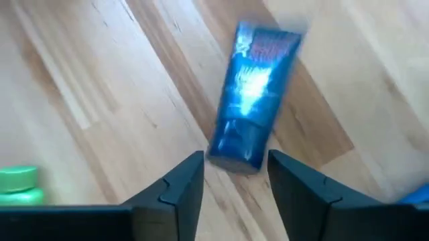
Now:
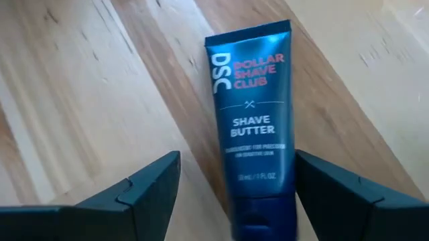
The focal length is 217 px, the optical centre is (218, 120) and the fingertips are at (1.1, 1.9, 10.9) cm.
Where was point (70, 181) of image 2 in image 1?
[98, 114]
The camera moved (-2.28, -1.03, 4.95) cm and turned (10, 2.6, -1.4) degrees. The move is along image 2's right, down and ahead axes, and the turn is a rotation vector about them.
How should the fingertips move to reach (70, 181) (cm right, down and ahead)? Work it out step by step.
In image 1: (98, 114)
Lens distortion: small
Corrected for the turn = (98, 114) rotated by (-10, -2.6, 1.4) degrees = (83, 149)
Shift in y = 149 - 181 = -32 px
Pixels from centre = 149 - 120 = 29 px
Depth = (focal length × move down - pixels from centre × move ahead) / shift = (217 × (-1.03) - 29 × 4.95) / (-32) = (-223.51 - 143.55) / (-32) = -367.06 / (-32) = 11.5 cm
Right of the camera ≈ -8.0 cm
Down from the camera ≈ 3.3 cm
From the fingertips = (right, down, depth) - fingertips = (-8.0, 3.3, 11.5) - (1.1, 1.9, 10.9) = (-9.1, 1.4, 0.6) cm
Between the fingers? no
